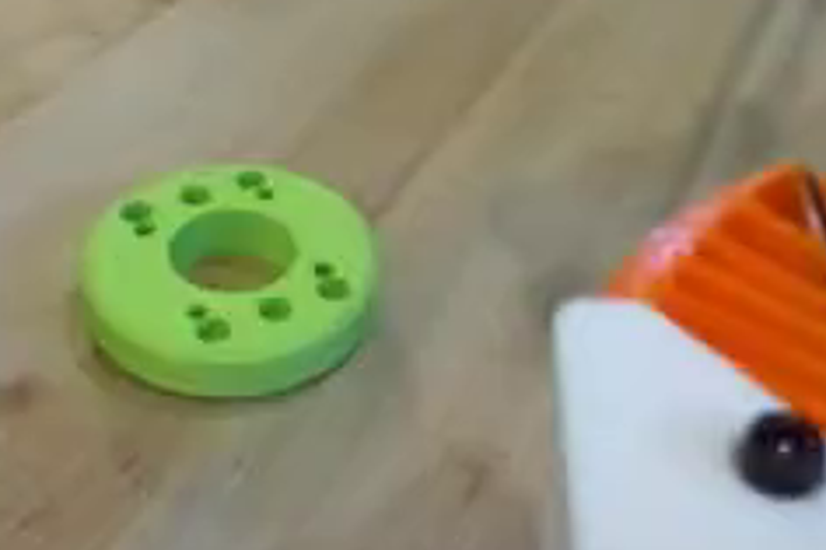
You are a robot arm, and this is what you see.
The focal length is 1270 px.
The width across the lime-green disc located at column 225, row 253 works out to 8.4 cm.
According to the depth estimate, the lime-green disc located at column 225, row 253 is 40.7 cm from the camera.
